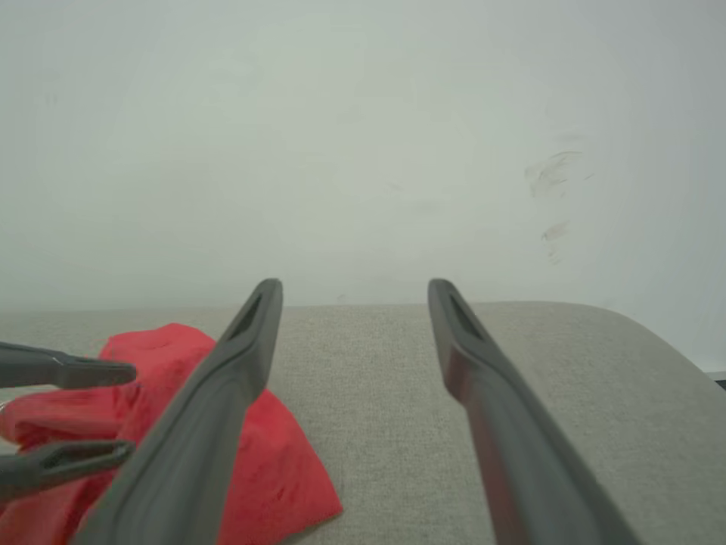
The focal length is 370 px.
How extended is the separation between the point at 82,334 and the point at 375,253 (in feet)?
1.335

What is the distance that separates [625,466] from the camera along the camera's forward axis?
235 millimetres

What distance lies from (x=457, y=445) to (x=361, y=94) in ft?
1.501

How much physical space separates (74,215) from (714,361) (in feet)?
3.915

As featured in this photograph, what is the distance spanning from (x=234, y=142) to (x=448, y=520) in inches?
20.59

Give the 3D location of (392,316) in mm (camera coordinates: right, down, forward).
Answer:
(34, 49, 418)

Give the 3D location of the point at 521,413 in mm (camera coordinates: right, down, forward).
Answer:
(29, 26, 68)

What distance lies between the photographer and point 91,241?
0.590 metres

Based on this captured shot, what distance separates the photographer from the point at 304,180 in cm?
55.8

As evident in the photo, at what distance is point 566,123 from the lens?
1.745ft

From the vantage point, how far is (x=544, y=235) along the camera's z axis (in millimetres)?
598

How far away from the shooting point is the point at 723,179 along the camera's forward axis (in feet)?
1.855

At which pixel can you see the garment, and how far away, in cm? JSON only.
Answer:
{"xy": [280, 455], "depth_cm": 19.5}

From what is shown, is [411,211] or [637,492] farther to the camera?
[411,211]

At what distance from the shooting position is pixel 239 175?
553 millimetres

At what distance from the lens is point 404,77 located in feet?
1.661

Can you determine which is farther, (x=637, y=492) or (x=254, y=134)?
(x=254, y=134)

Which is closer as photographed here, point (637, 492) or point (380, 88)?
point (637, 492)
